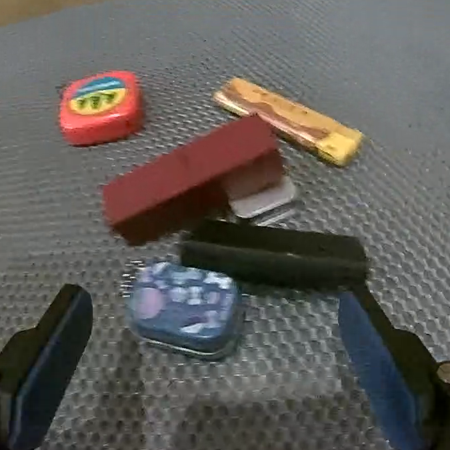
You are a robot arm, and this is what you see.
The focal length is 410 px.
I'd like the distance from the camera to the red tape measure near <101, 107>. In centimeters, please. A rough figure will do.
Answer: 22 cm
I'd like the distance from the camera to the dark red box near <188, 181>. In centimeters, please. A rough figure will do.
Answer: 17 cm
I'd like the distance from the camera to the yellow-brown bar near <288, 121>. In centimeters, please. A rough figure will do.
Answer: 21 cm
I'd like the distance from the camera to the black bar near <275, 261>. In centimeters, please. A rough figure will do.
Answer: 15 cm
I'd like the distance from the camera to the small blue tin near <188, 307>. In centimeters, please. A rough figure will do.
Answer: 14 cm
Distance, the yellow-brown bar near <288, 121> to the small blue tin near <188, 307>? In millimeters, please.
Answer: 117 mm
